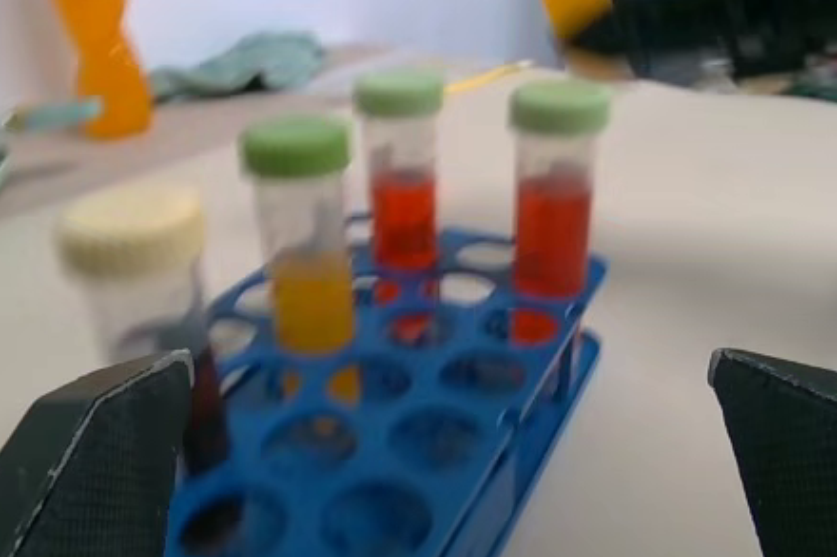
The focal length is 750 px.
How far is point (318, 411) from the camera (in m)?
0.23
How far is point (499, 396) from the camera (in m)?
0.23
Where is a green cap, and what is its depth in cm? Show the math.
Location: (299, 145)
Edges: (240, 147), (349, 147)
Size in pixels = 349 - 240 = 109 px
True size ≈ 3.2 cm
Depth = focal length * true size / size in pixels = 750 * 3.2 / 109 = 22.0 cm
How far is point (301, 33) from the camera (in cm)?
85.1
